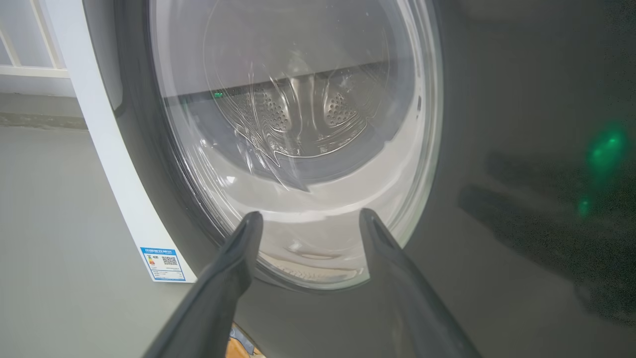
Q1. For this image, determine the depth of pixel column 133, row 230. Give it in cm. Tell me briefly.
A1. Pixel column 133, row 230 lies at roughly 43.2 centimeters from the camera.

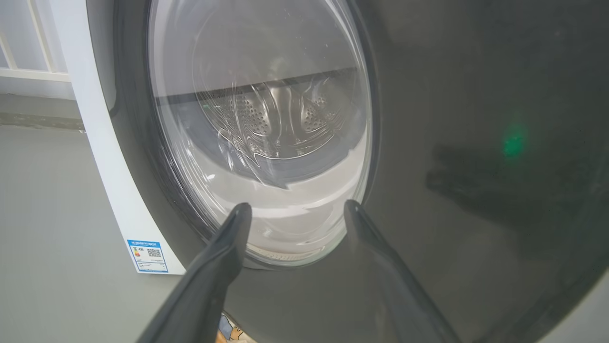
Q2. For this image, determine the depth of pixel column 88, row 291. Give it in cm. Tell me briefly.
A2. Pixel column 88, row 291 lies at roughly 49.0 centimeters from the camera.

